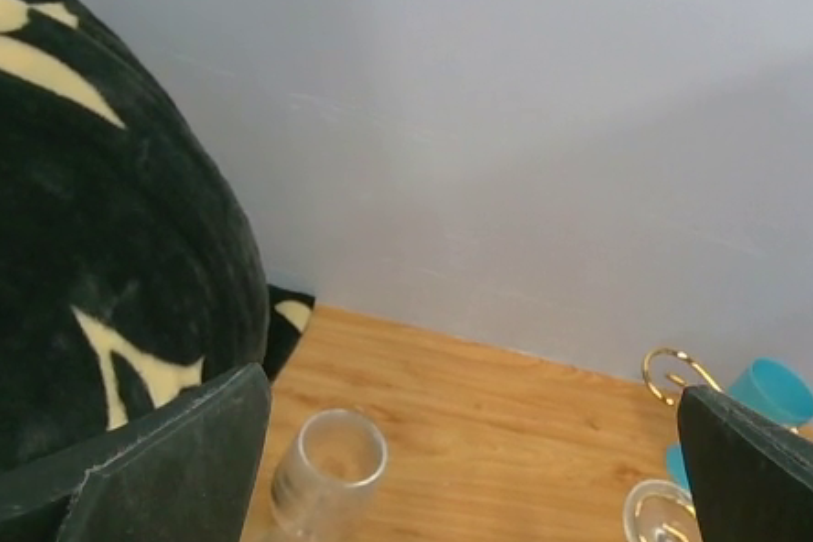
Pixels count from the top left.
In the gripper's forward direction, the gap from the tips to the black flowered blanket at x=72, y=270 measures 15.1 centimetres.
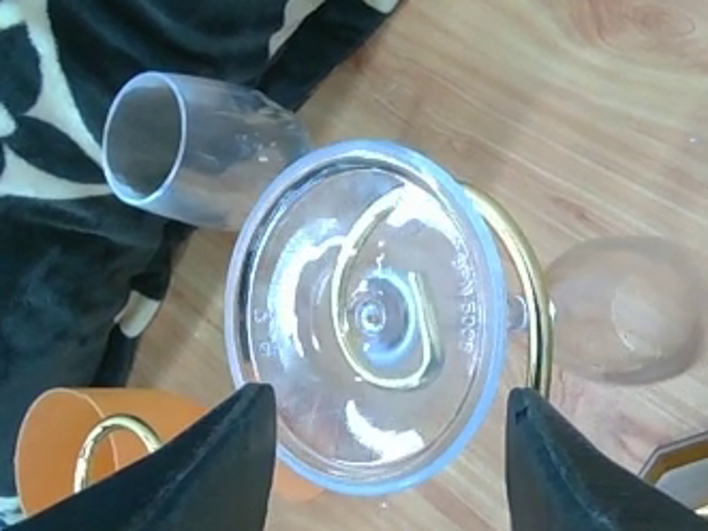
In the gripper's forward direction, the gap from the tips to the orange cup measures 14.6 centimetres.
